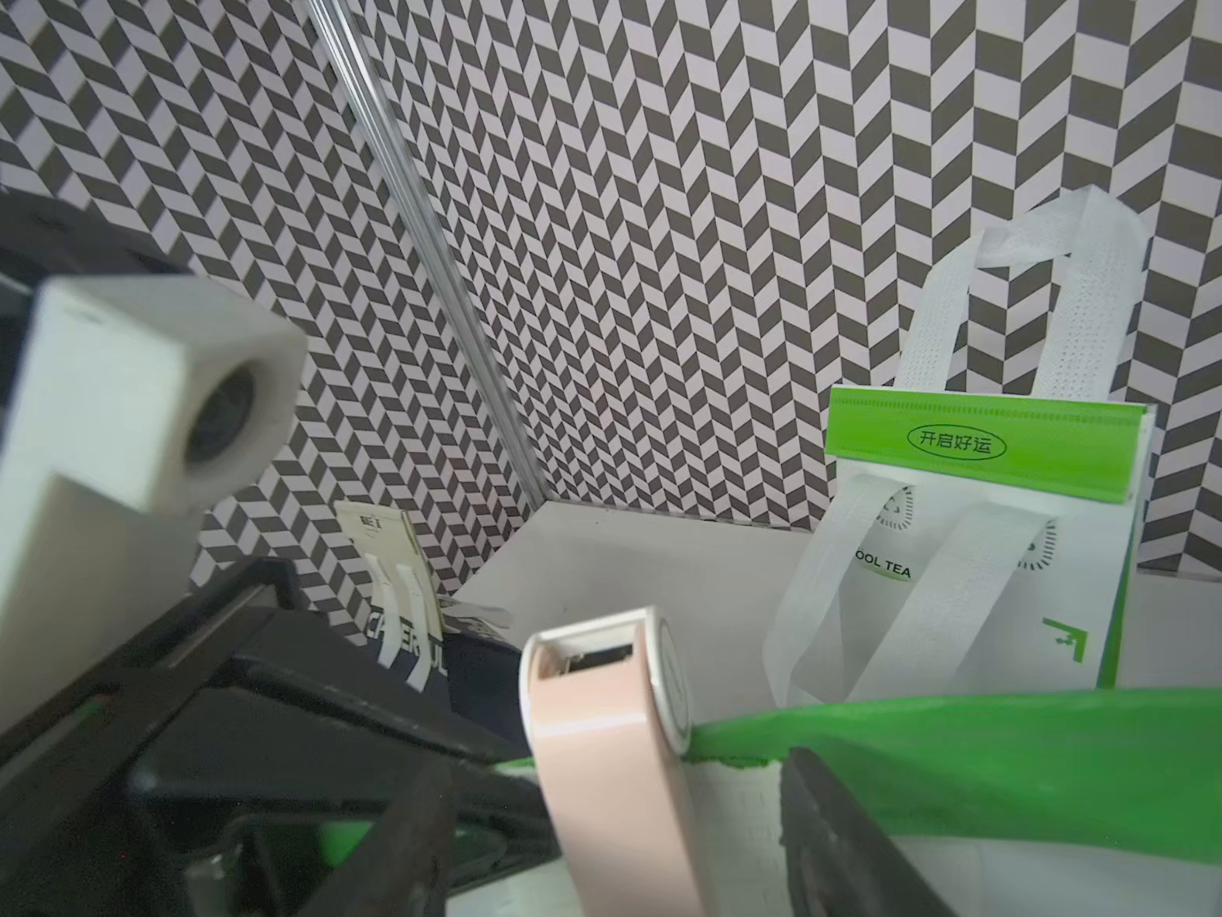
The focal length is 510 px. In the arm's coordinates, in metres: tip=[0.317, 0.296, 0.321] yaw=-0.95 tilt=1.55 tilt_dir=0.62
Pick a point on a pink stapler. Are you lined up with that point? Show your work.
Pink stapler: pixel (608, 746)
Spot straight below the gripper: (591, 781)
Offset right in the picture ≈ 0.006 m
Offset up in the picture ≈ 0.000 m
Picture right, in the arm's axes = (cos(yaw), sin(yaw)) = (cos(-0.95), sin(-0.95)) = (0.582, -0.813)
Picture up, in the arm's axes = (-sin(yaw), cos(yaw)) = (0.813, 0.582)
Move = offset right × picture right + offset up × picture up = 0.006 × (0.582, -0.813) + 0.000 × (0.813, 0.582) = (0.003, -0.005) m
Goal = tip + move = (0.317, 0.296) + (0.003, -0.005) = (0.320, 0.291) m
Distance to move = √(0.003² + (-0.005)²) = 0.006 m
Lined up (within 0.02 m)? 0.006 < 0.02, so yes
